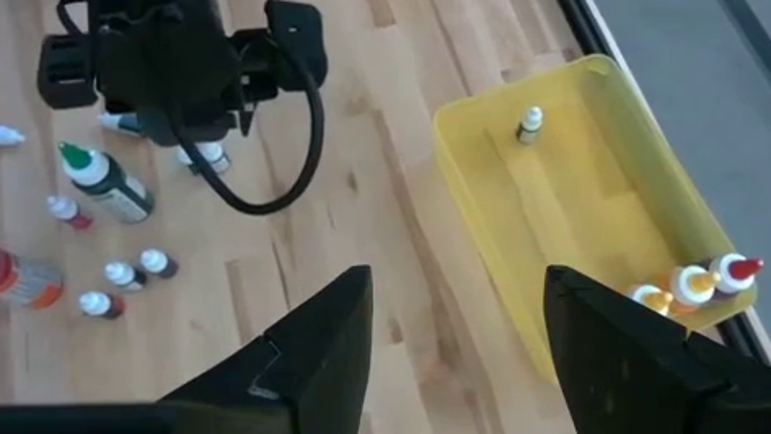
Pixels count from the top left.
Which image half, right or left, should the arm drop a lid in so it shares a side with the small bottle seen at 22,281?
left
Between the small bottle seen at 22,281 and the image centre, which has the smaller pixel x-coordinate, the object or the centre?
the object
